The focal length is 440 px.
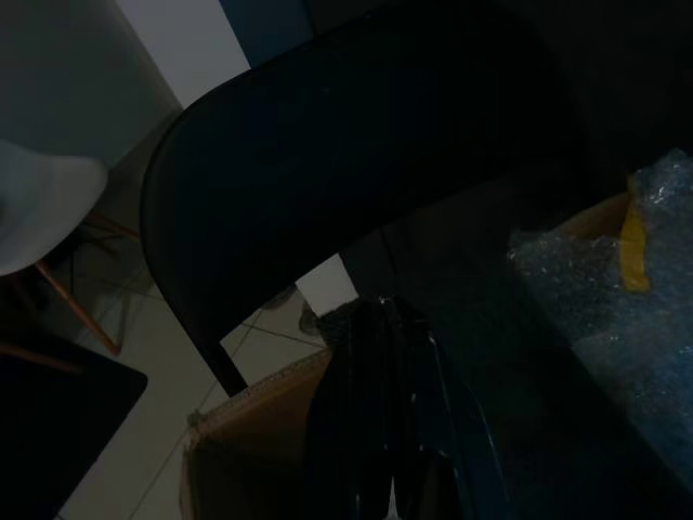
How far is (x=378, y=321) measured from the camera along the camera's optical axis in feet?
0.31

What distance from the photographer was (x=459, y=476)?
6.4cm

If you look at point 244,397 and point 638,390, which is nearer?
point 638,390

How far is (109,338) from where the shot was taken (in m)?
1.20

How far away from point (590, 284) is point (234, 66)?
40.3 centimetres

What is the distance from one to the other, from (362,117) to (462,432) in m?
0.37

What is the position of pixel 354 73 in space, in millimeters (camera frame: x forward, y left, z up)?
(393, -3, 165)

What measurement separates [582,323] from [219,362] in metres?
0.31

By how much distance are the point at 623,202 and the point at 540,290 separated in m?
0.10

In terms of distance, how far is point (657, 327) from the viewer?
1.020 feet

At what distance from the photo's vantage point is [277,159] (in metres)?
0.40

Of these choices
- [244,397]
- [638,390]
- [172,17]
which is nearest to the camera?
[638,390]

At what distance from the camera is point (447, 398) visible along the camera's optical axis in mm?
75

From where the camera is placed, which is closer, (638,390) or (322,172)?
(638,390)

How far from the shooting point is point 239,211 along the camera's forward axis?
0.40m

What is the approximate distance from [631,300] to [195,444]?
34.9 centimetres

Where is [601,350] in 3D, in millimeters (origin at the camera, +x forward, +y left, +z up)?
(315, -179, -65)

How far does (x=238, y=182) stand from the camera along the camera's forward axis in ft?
1.30

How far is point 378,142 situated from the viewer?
1.349 feet

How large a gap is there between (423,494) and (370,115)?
0.38m

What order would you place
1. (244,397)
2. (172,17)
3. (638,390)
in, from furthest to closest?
(172,17) → (244,397) → (638,390)

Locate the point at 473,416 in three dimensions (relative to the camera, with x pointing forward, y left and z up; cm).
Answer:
(7.4, -2.1, -2.6)
